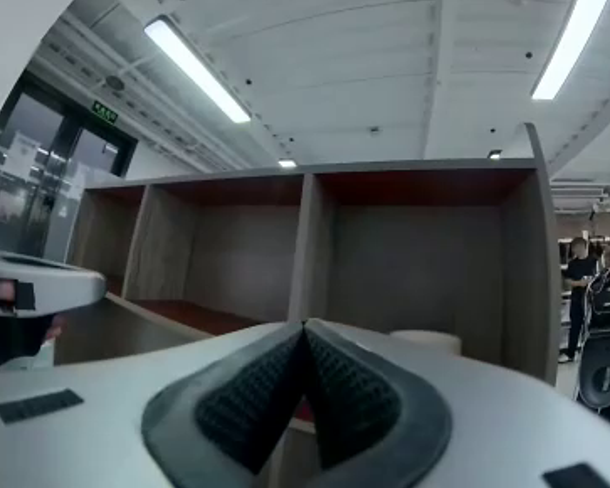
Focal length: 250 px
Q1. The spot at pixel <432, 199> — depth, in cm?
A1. Estimated at 32.5 cm.

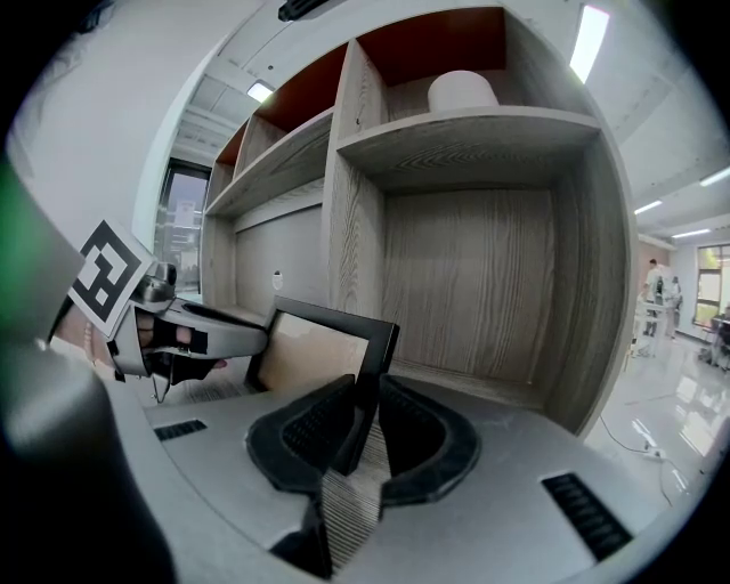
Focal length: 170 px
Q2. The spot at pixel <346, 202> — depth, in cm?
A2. Estimated at 17.1 cm.

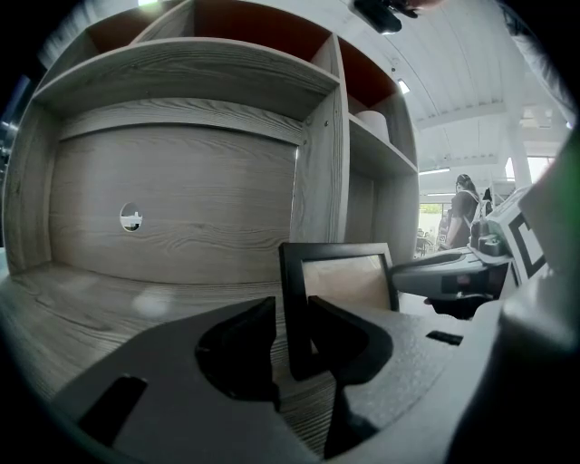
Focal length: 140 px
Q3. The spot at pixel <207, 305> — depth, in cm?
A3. Estimated at 15.8 cm.

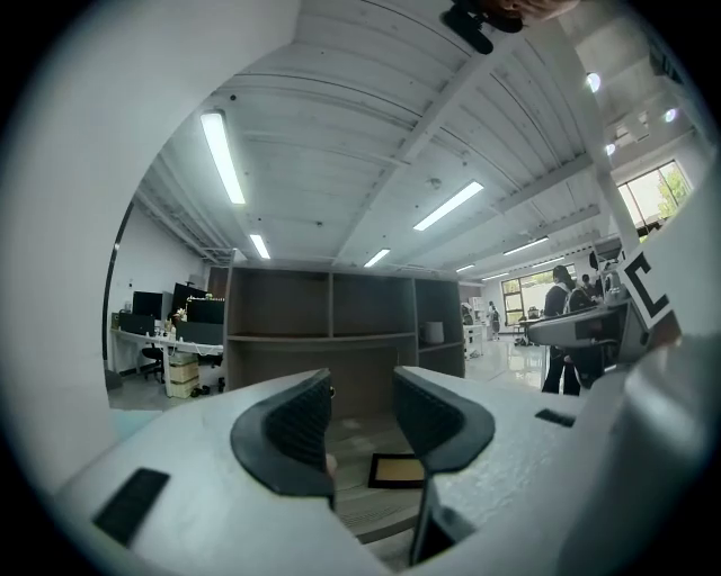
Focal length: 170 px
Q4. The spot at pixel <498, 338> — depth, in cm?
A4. Estimated at 417.3 cm.

